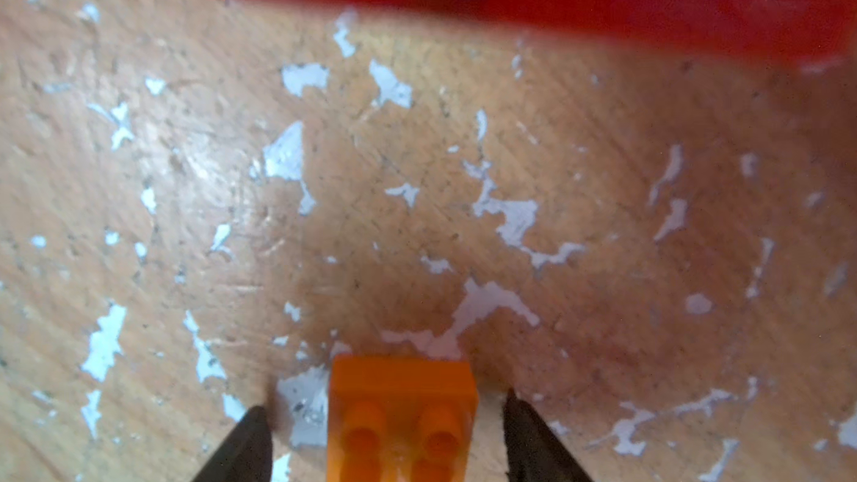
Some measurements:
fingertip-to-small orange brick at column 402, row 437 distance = 0.007 metres
